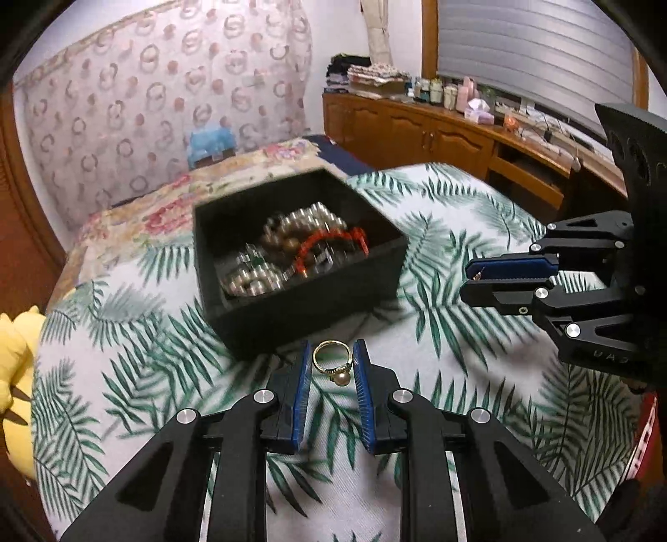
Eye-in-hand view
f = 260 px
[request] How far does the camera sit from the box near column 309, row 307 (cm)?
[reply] 15.1
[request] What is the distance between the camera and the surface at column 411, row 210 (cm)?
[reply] 27.6
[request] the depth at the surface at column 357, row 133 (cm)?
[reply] 164.9
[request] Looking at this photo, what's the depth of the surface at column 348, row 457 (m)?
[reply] 0.120
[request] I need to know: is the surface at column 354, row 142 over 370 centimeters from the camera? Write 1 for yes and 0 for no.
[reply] 0
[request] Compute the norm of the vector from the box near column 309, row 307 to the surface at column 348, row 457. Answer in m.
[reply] 0.092
